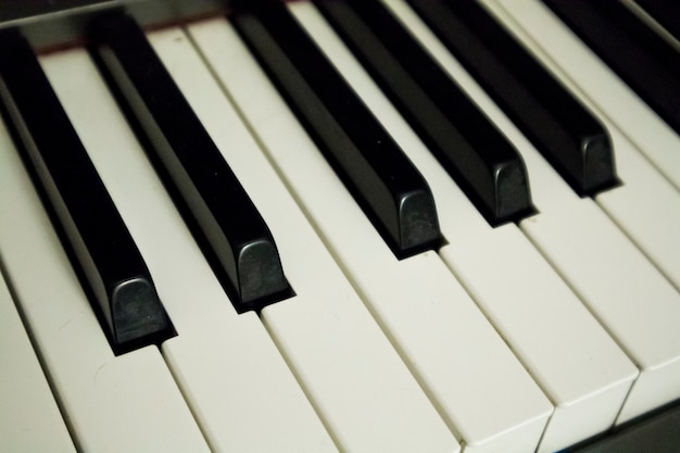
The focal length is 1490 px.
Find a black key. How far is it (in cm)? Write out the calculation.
Location: (191, 164)
Edge pixels: (104, 19), (272, 301)
Size in pixels = √((272 - 104)² + (301 - 19)²) = 328 px
True size ≈ 7.2 cm
Distance = focal length · true size / size in pixels = 1490 · 7.2 / 328 = 32.7 cm
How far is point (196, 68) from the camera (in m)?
0.362
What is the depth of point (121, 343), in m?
0.303
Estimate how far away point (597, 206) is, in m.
0.344
